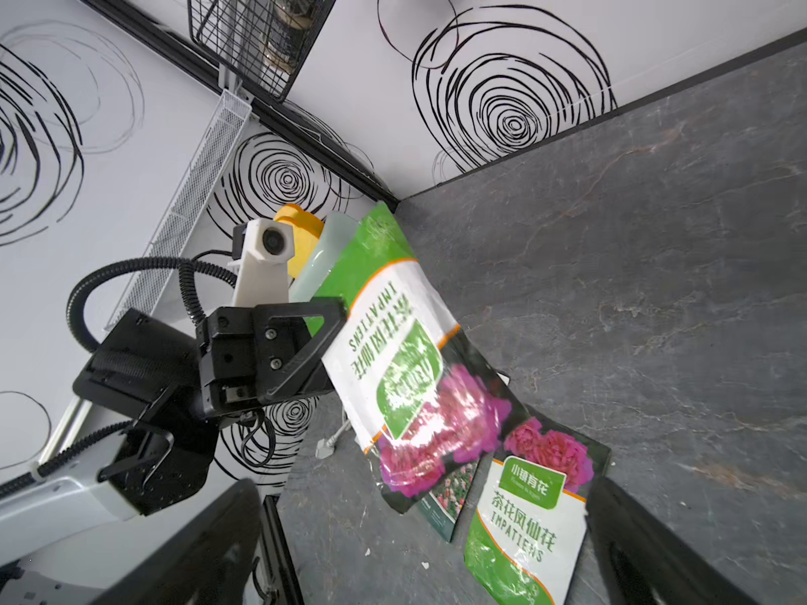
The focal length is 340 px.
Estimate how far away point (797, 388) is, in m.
0.20
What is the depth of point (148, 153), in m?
0.64
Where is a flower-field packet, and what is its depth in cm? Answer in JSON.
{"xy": [434, 410], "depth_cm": 17.9}
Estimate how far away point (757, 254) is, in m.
0.24
